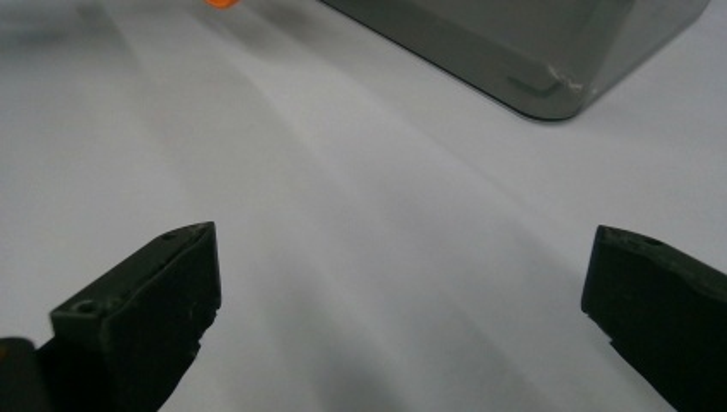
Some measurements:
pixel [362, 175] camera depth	17 centimetres
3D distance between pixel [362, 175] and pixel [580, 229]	9 centimetres
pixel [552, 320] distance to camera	13 centimetres
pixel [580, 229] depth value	14 centimetres
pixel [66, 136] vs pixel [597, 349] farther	pixel [66, 136]
